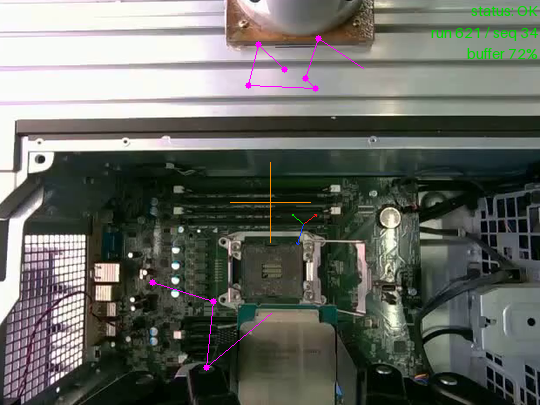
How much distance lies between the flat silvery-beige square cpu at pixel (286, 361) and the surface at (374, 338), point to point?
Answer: 8.2 inches.
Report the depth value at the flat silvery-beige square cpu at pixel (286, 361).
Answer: 5.9 inches.
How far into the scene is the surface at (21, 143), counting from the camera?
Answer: 7.7 inches.
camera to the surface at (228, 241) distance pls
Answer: 13.1 inches.
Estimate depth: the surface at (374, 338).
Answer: 12.8 inches.
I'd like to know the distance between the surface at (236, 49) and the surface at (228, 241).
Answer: 8.0 inches.
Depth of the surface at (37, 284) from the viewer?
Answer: 9.4 inches.
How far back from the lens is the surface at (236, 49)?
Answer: 14.5 inches.
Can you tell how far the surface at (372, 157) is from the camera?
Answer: 10.0 inches.
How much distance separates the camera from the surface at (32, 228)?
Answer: 9.1 inches.
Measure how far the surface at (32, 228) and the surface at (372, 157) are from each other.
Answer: 9.6 inches.
